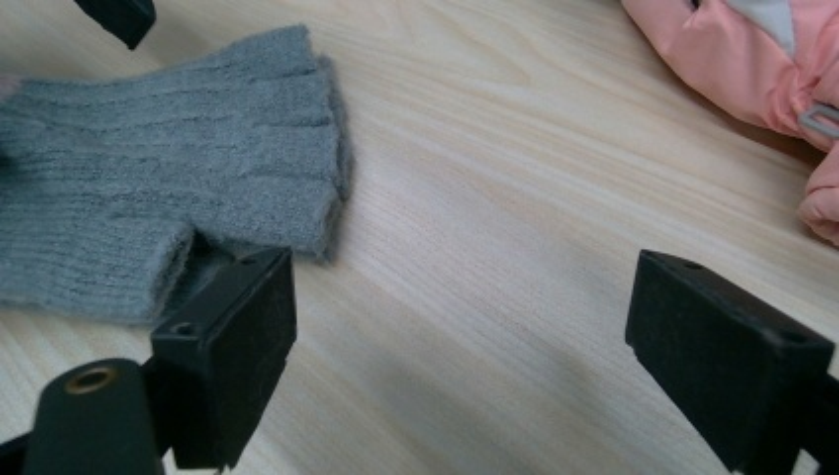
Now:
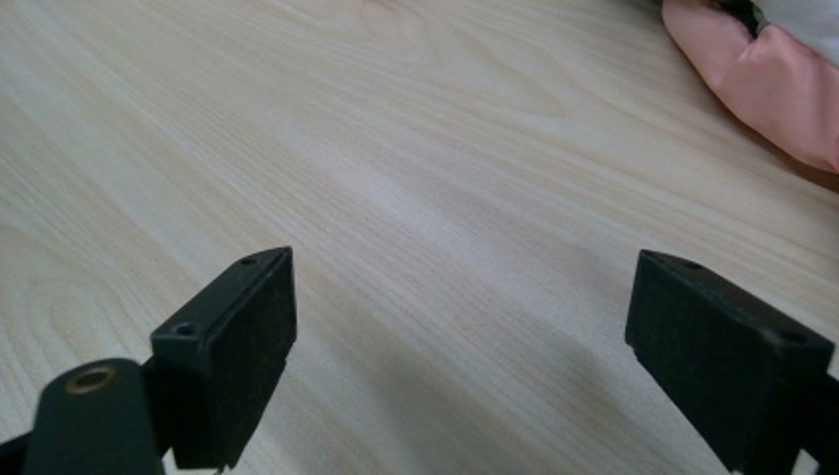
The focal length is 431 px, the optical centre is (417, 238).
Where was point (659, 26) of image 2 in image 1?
[615, 3]
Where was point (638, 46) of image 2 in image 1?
[595, 20]
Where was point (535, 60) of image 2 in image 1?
[501, 34]
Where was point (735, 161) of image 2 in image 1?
[683, 121]
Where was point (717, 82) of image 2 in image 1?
[665, 49]
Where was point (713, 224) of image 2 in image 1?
[665, 177]
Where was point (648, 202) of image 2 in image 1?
[607, 160]
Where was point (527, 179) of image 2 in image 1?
[497, 142]
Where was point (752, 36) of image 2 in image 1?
[695, 6]
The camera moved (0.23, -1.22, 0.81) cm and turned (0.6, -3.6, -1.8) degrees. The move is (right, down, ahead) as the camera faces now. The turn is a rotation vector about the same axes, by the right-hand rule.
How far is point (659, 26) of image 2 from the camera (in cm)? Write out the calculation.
In image 1: (615, 3)
Lens distortion: small
Corrected for the turn = (615, 3) rotated by (-0.6, 3.6, 1.8) degrees = (655, 8)
Disparity in y = 8 - 26 = -18 px
Pixels from centre = 8 - 238 = -230 px
Depth = (focal length × move down - pixels from centre × move ahead) / disparity = (431 × (-1.22) - (-230) × 0.81) / (-18) = (-525.82 - (-186.3)) / (-18) = -339.52 / (-18) = 18.9 cm
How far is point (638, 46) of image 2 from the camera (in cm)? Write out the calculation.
In image 1: (595, 20)
Lens distortion: small
Corrected for the turn = (595, 20) rotated by (-0.6, 3.6, 1.8) degrees = (633, 26)
Disparity in y = 26 - 46 = -20 px
Pixels from centre = 26 - 238 = -212 px
Depth = (focal length × move down - pixels from centre × move ahead) / disparity = (431 × (-1.22) - (-212) × 0.81) / (-20) = (-525.82 - (-171.72)) / (-20) = -354.1 / (-20) = 17.7 cm
